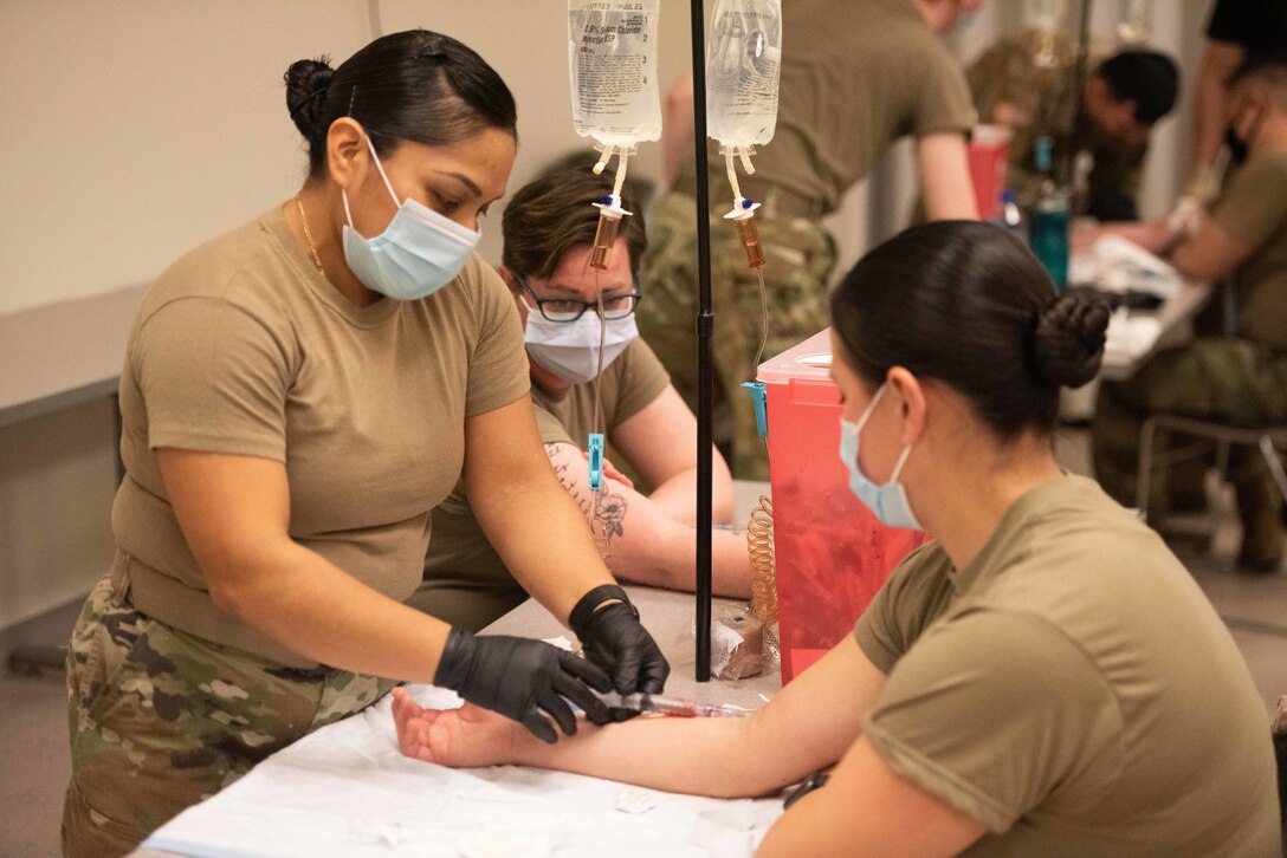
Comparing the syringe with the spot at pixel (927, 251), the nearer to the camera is the spot at pixel (927, 251).
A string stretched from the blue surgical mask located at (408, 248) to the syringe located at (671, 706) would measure 0.55 m.
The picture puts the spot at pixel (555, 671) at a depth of 2.16 m.
